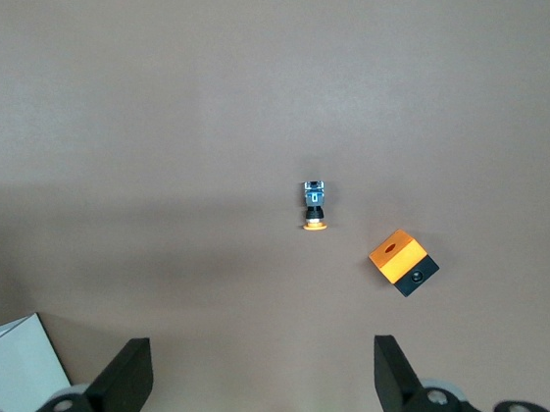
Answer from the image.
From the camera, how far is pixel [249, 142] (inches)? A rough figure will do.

Somewhere near 24 inches.

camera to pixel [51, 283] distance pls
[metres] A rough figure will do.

Estimated at 0.66 metres.

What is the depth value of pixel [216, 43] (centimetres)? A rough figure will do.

Roughly 59 centimetres from the viewpoint.

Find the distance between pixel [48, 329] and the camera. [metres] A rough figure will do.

Its depth is about 0.67 metres.

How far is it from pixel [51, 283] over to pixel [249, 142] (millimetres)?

Estimated: 418 millimetres.

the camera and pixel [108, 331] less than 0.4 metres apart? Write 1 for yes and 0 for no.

0

